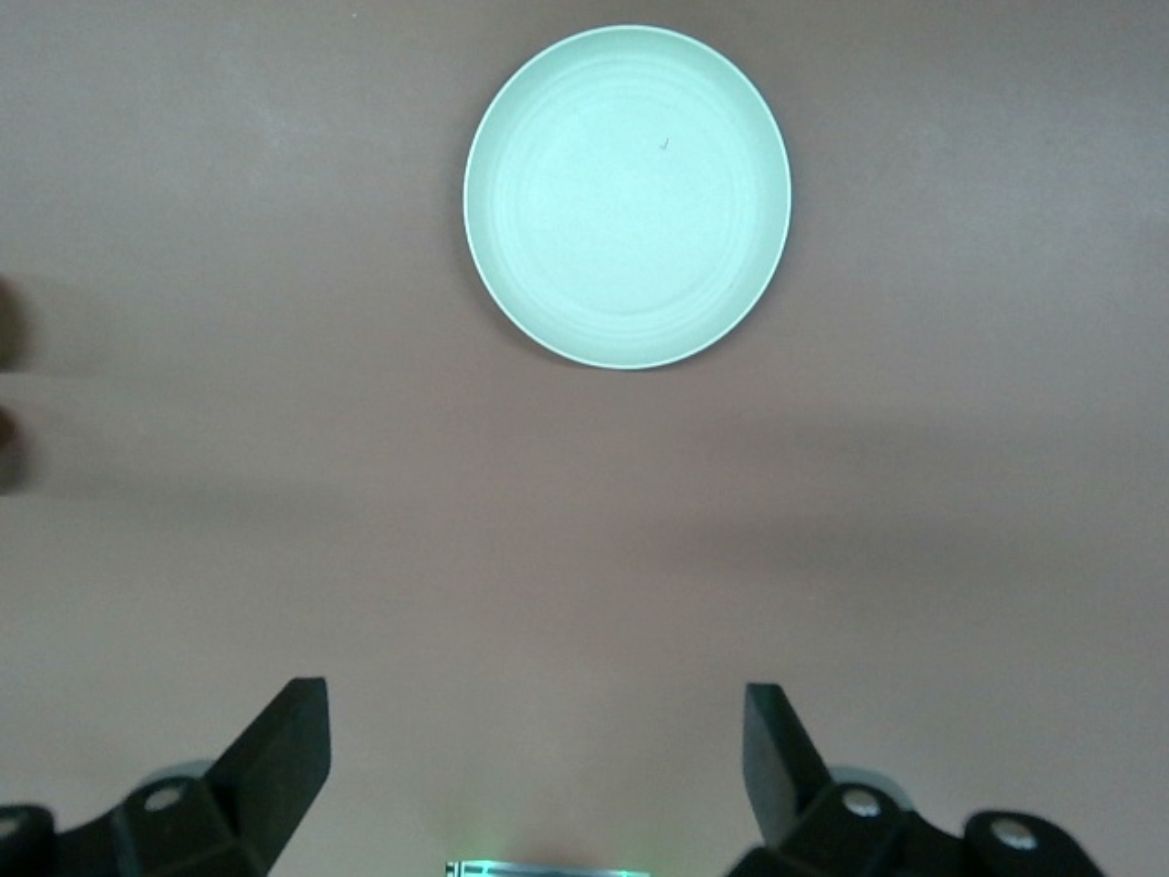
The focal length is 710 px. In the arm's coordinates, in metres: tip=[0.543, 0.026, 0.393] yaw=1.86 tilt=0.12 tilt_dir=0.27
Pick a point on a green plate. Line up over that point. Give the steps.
Green plate: pixel (627, 187)
Spot straight below the gripper: (570, 398)
Offset right in the picture ≈ 0.043 m
Offset up in the picture ≈ 0.153 m
Picture right, in the arm's axes = (cos(yaw), sin(yaw)) = (cos(1.86), sin(1.86)) = (-0.285, 0.958)
Picture up, in the arm's axes = (-sin(yaw), cos(yaw)) = (-0.958, -0.285)
Move = offset right · picture right + offset up · picture up = 0.043 · (-0.285, 0.958) + 0.153 · (-0.958, -0.285) = (-0.159, -0.002) m
New position = tip + move = (0.543, 0.026) + (-0.159, -0.002) = (0.384, 0.024) m
Distance to move = √((-0.159)² + (-0.002)²) = 0.159 m
Lined up already (within 0.02 m)? 0.159 ≥ 0.02, so no
